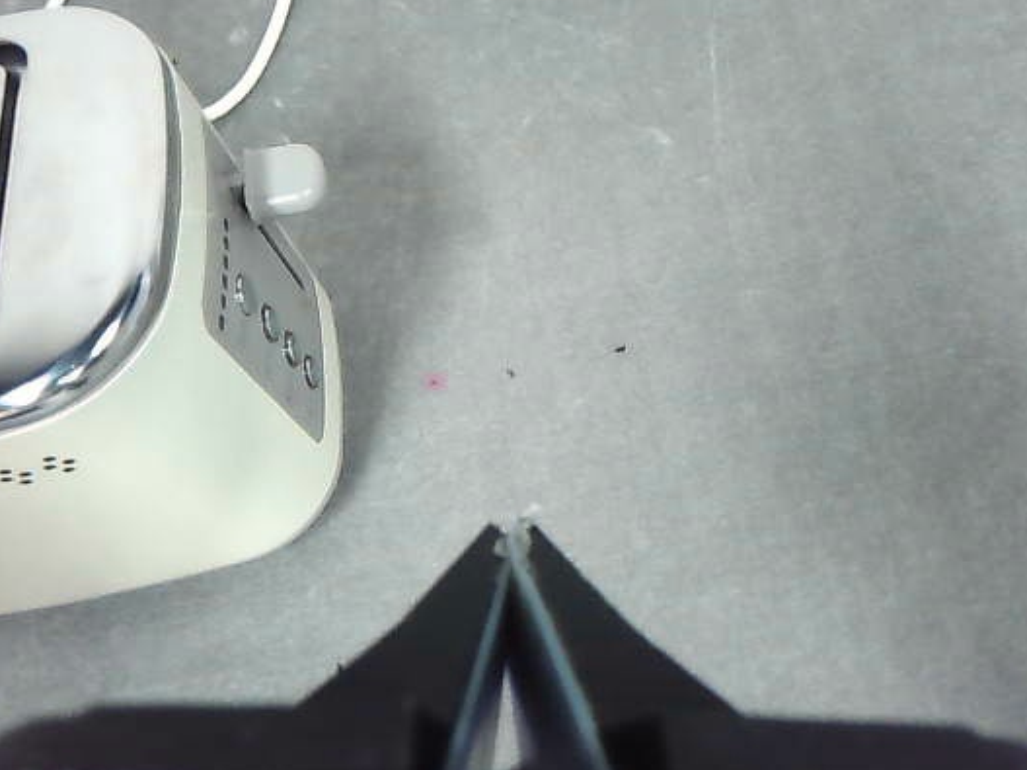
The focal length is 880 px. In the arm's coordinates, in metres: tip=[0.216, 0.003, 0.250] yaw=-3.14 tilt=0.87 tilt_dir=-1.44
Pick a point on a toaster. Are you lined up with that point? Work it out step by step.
Toaster: at (114, 375)
Going straight down, the gripper lands at: (609, 722)
Error right in the picture ≈ -0.122 m
Error up in the picture ≈ 0.070 m
Picture right, in the arm's axes = (cos(yaw), sin(yaw)) = (cos(-3.14), sin(-3.14)) = (-1.000, -0.002)
Picture up, in the arm's axes = (-sin(yaw), cos(yaw)) = (0.002, -1.000)
Move = error right × picture right + error up × picture up = -0.122 × (-1.000, -0.002) + 0.070 × (0.002, -1.000) = (0.122, -0.070) m
Target = tip + move = (0.216, 0.003) + (0.122, -0.070) = (0.338, -0.067) m
Distance to move = √(0.122² + (-0.070)²) = 0.141 m
Lined up (within 0.02 m)? 0.141 ≥ 0.02, so no
